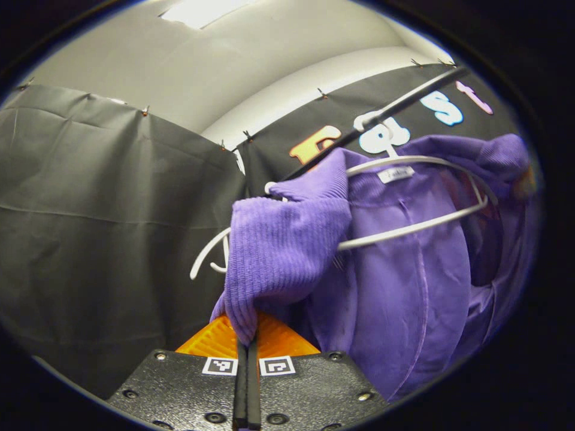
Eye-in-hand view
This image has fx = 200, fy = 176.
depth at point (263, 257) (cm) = 10.7
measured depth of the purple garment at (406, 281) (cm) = 15.7
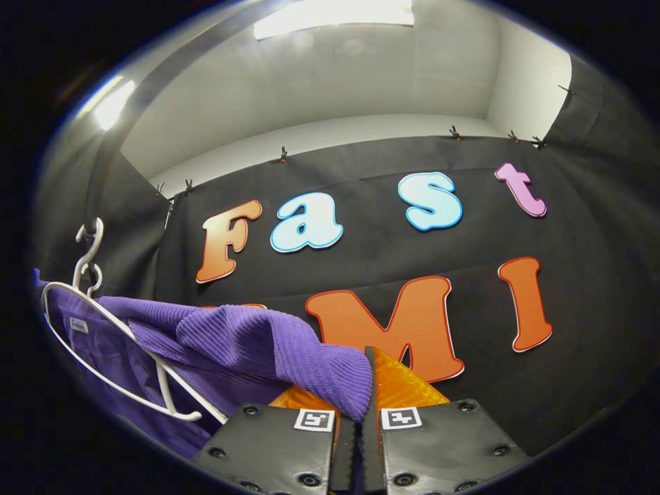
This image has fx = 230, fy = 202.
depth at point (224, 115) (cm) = 155.3
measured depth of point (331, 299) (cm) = 54.4
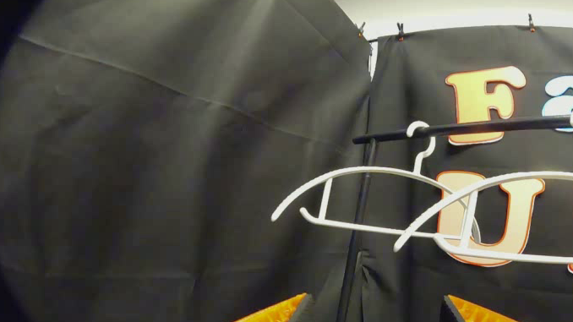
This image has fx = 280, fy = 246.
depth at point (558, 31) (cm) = 47.9
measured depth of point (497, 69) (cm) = 64.8
